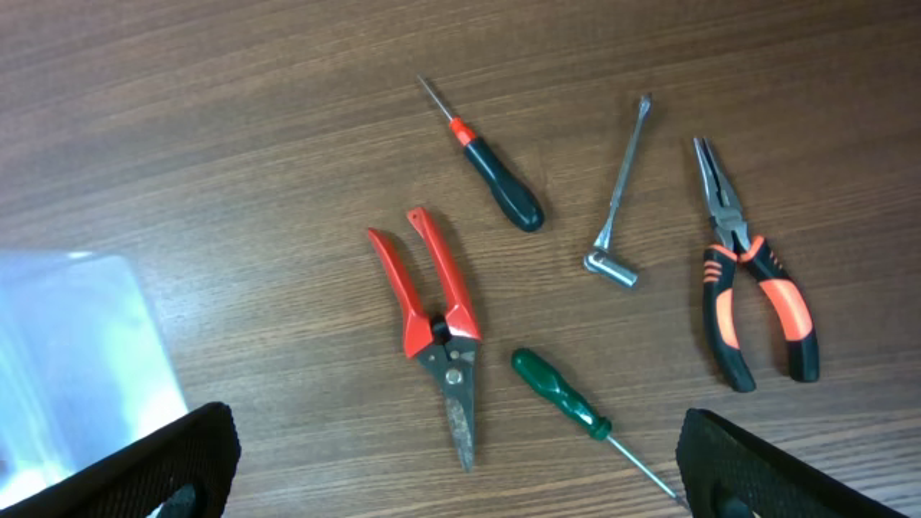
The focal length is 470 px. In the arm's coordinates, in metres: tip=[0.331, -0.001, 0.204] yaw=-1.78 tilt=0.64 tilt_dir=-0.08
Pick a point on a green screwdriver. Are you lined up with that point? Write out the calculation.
Green screwdriver: pixel (538, 373)
Going straight down, the gripper lands at: (488, 380)
Error right in the image: about 0.032 m
Error up in the image: about 0.005 m
Image right, in the arm's axes = (cos(yaw), sin(yaw)) = (cos(-1.78), sin(-1.78)) = (-0.208, -0.978)
Image up, in the arm's axes = (-sin(yaw), cos(yaw)) = (0.978, -0.208)
Move = error right * image right + error up * image up = 0.032 * (-0.208, -0.978) + 0.005 * (0.978, -0.208) = (-0.002, -0.032) m
Goal = tip + move = (0.331, -0.001) + (-0.002, -0.032) = (0.329, -0.033) m
Distance to move = sqrt((-0.002)^2 + (-0.032)^2) = 0.032 m
Lined up (within 0.02 m)? 0.032 >= 0.02, so no
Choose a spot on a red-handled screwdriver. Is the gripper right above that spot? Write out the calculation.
Red-handled screwdriver: pixel (515, 200)
Going straight down, the gripper lands at: (488, 380)
Error right in the image: about 0.019 m
Error up in the image: about 0.117 m
Image right, in the arm's axes = (cos(yaw), sin(yaw)) = (cos(-1.78), sin(-1.78)) = (-0.208, -0.978)
Image up, in the arm's axes = (-sin(yaw), cos(yaw)) = (0.978, -0.208)
Move = error right * image right + error up * image up = 0.019 * (-0.208, -0.978) + 0.117 * (0.978, -0.208) = (0.110, -0.043) m
Goal = tip + move = (0.331, -0.001) + (0.110, -0.043) = (0.441, -0.044) m
Distance to move = sqrt(0.110^2 + (-0.043)^2) = 0.118 m
Lined up (within 0.02 m)? 0.118 >= 0.02, so no
